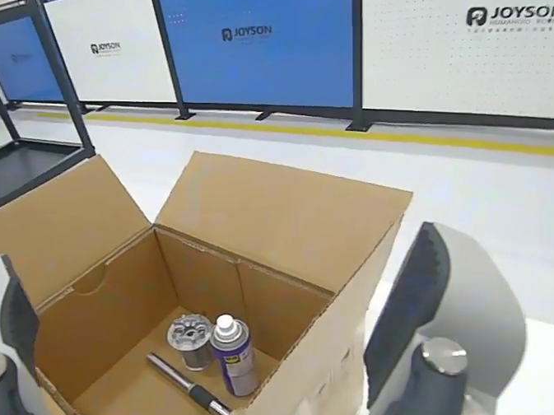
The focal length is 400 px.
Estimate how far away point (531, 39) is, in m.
1.842
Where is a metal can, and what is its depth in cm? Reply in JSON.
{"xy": [188, 333], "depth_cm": 49.3}
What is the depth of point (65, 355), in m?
0.475
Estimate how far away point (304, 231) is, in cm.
40.3
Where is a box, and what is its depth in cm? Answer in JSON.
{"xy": [280, 248], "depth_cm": 41.0}
